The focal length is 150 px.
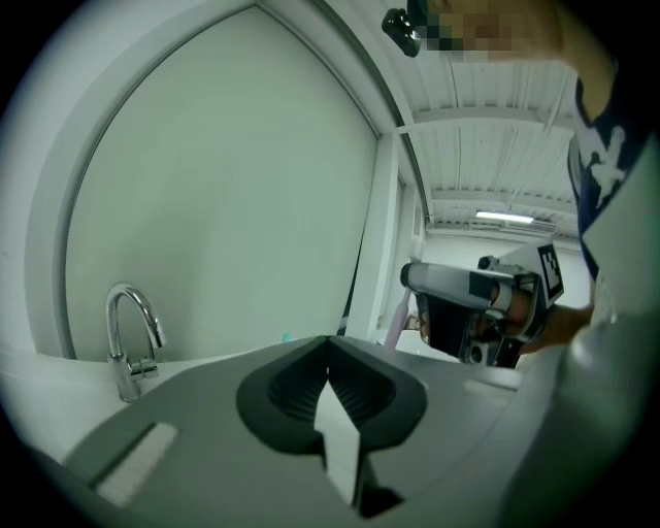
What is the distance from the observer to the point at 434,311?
5.55 inches

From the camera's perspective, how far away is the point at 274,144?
54.8 cm

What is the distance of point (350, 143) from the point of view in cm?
97.5

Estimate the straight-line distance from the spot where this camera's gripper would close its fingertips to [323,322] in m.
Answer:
0.97

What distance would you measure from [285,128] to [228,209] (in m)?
0.47

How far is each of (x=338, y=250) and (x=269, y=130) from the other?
77.5cm

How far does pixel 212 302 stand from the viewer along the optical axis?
457mm

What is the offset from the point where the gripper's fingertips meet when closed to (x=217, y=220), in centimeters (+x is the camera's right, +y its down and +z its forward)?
(-37.5, -19.5, 32.9)

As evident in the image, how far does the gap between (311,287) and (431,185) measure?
285.3cm

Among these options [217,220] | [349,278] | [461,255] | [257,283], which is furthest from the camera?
[461,255]

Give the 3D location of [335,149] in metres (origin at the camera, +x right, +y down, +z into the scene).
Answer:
(0.044, -0.731, 0.863)

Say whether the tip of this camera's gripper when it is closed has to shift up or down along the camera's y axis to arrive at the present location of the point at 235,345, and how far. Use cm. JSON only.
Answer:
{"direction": "down", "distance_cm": 28.9}

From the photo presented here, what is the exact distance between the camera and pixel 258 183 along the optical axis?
53.3 cm

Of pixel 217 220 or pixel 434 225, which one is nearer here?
pixel 217 220

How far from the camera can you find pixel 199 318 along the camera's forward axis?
16.52 inches

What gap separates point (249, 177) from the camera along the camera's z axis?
498 millimetres

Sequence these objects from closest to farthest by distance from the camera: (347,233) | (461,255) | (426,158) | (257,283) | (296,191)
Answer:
(257,283)
(296,191)
(347,233)
(426,158)
(461,255)

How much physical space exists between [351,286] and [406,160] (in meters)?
1.72

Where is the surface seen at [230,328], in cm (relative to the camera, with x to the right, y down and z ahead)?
(-37.9, 25.3, 51.8)

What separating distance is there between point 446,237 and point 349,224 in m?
3.81

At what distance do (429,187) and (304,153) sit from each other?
7.730 feet

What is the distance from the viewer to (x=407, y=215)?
2053 millimetres

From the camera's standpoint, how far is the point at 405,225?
2.05 m

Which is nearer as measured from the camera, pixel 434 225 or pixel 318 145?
pixel 318 145

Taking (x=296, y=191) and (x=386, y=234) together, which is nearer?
(x=296, y=191)

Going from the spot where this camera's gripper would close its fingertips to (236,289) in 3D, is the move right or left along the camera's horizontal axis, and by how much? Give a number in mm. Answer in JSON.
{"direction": "left", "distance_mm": 352}

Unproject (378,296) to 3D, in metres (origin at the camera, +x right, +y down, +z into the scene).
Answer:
(0.424, 0.282, 1.263)
